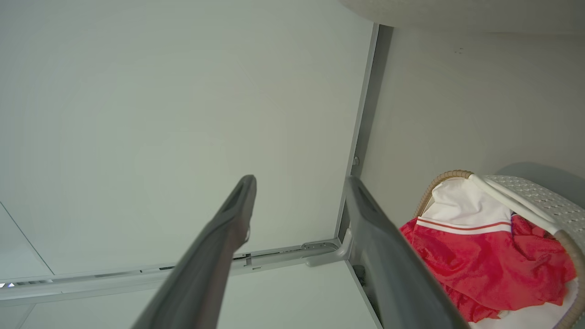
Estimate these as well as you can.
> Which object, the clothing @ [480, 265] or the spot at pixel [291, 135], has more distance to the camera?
The spot at pixel [291, 135]
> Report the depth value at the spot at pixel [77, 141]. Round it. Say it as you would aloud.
Sixty-one centimetres
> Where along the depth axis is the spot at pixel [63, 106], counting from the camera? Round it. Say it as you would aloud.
Fifty-six centimetres
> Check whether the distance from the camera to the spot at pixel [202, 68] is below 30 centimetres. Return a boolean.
False
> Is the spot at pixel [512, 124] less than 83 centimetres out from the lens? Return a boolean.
True
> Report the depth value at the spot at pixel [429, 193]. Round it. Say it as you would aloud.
Forty centimetres
